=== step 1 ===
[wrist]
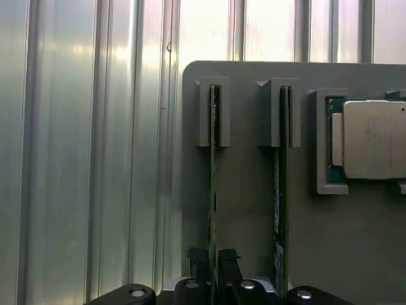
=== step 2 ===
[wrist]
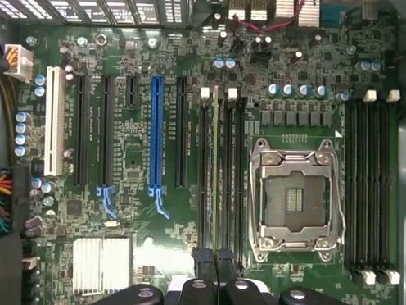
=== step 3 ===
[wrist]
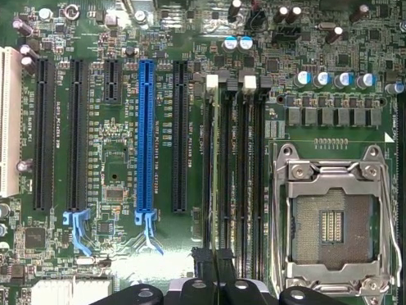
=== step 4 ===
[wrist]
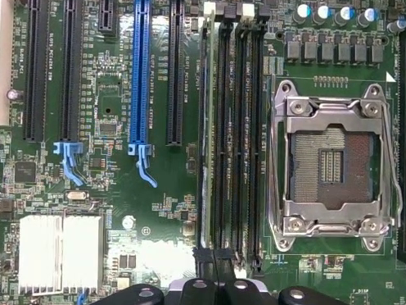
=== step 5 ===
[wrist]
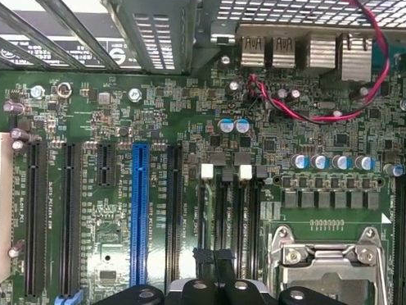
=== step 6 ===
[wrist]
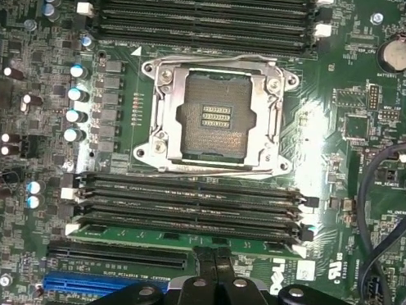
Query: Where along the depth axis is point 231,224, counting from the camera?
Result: about 8.3 in
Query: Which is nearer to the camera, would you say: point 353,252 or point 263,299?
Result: point 263,299
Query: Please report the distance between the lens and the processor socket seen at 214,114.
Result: about 8.2 in
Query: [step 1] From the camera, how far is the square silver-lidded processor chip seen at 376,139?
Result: about 6.9 in
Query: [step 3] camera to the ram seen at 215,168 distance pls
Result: about 7.6 in
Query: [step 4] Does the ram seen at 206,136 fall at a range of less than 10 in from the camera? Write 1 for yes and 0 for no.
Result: 1
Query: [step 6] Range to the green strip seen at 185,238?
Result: about 7.8 in
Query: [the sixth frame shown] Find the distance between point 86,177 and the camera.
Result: about 7.9 in
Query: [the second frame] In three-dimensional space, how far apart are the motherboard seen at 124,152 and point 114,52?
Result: about 3.3 in
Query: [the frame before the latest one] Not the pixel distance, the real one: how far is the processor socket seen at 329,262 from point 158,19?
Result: about 6.7 in
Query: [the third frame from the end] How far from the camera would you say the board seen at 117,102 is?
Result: about 7.5 in
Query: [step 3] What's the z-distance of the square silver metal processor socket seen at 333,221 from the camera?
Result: about 8.0 in
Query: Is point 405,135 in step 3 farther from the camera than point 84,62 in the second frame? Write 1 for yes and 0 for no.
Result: 0
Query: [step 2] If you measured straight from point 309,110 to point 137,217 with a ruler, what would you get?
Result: about 6.7 in
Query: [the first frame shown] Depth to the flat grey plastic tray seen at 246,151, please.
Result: about 7.3 in
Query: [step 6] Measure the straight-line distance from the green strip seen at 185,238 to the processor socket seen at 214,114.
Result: about 3.1 in
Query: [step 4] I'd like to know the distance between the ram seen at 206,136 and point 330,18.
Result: about 4.2 in
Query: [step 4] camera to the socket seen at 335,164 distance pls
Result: about 7.7 in
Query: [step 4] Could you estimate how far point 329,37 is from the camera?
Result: about 7.8 in
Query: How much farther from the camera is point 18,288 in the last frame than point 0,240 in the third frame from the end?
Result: 1.1 in
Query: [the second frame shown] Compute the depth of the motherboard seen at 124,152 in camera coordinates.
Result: about 10.5 in
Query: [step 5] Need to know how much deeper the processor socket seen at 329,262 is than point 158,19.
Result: about 3.6 in
